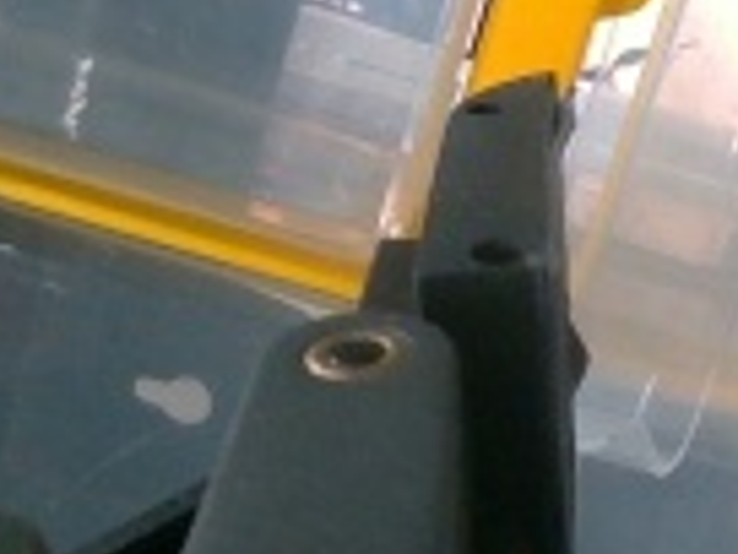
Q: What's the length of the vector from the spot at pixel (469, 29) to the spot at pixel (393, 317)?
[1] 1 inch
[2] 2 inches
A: 2
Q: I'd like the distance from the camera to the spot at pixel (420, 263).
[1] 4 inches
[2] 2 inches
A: 1
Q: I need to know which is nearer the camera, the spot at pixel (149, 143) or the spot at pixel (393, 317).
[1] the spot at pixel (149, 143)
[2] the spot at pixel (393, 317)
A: 2
